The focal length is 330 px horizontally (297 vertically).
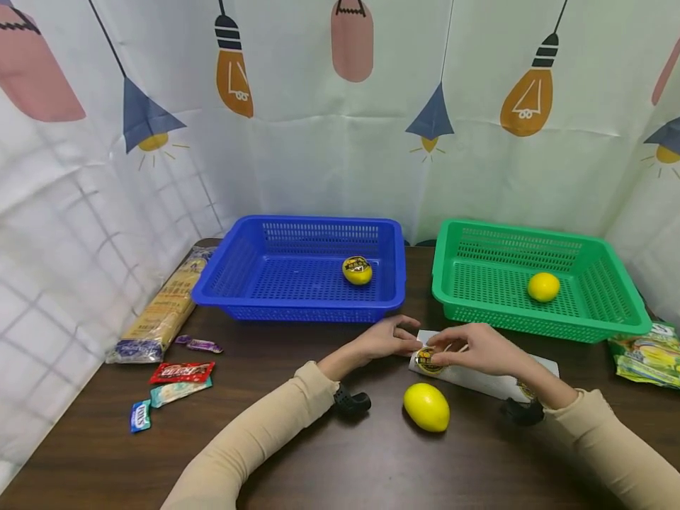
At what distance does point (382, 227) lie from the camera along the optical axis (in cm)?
72.1

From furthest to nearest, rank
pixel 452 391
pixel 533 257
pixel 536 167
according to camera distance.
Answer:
1. pixel 533 257
2. pixel 536 167
3. pixel 452 391

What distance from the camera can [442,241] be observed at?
0.642 m

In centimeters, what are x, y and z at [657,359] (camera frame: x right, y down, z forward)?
(52.7, 19.5, 48.0)

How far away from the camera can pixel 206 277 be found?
1.958 ft

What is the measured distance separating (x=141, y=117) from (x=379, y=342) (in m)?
0.591

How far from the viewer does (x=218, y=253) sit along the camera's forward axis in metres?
0.646

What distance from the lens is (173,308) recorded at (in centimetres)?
64.2

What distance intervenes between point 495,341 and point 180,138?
0.707 metres

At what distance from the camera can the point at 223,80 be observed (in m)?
0.640

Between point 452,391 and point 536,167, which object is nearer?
point 452,391

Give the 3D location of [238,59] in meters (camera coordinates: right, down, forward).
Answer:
(-0.170, -0.370, 0.588)

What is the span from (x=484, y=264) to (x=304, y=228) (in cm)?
42.6

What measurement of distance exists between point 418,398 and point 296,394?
17.2 centimetres

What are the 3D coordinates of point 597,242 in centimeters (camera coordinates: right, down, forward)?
(52.8, -2.9, 61.1)

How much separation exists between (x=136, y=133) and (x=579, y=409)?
0.816 meters

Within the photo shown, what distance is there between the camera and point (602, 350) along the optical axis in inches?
21.58

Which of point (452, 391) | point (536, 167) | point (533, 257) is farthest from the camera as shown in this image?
point (533, 257)

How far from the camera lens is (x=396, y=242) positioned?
0.654 metres

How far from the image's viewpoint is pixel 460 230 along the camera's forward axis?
2.287 feet

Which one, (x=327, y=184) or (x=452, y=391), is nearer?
(x=452, y=391)

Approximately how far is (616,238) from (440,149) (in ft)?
1.718
